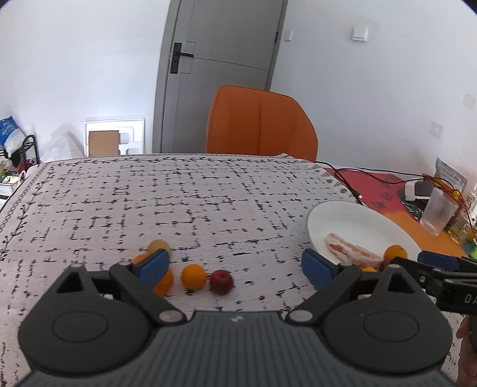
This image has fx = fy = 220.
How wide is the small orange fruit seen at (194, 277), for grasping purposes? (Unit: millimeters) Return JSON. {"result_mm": 24}
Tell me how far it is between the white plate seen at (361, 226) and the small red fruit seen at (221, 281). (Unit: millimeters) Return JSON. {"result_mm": 251}
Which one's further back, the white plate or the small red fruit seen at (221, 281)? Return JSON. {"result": "white plate"}
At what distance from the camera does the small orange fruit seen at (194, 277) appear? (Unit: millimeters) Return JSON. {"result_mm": 193}
